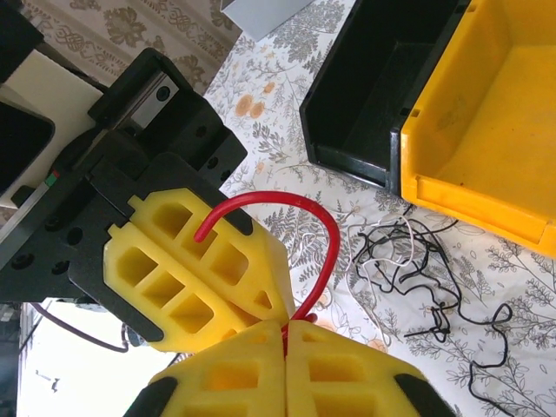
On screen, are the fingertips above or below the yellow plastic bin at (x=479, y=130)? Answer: Below
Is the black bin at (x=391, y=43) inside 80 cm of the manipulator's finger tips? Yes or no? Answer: Yes
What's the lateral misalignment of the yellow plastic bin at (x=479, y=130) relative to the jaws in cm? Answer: Right: 17.5 cm
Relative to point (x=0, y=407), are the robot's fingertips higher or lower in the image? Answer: Higher
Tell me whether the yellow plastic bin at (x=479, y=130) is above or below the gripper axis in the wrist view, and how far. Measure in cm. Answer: Up: 0.9 cm
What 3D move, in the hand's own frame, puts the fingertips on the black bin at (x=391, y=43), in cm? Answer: Right: 12.5 cm, up: 7.9 cm, forward: 34.7 cm
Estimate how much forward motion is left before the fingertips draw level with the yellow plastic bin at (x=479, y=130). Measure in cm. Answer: 22.5 cm
